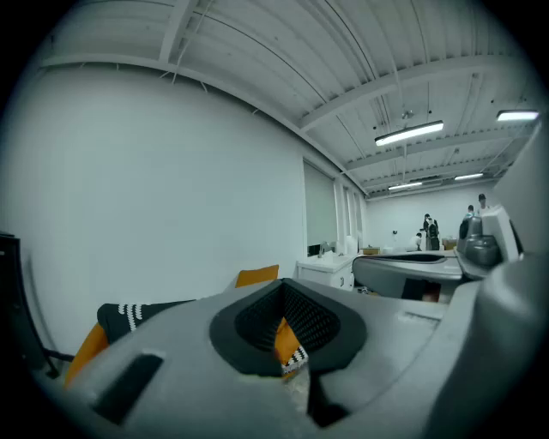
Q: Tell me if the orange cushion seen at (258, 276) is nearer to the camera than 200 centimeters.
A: Yes.
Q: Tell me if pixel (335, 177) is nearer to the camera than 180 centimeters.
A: No.
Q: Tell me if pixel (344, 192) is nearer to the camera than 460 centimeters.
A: Yes.
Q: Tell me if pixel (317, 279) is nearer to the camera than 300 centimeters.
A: Yes.
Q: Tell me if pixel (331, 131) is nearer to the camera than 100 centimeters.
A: No.
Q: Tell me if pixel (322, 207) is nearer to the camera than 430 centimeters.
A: Yes.
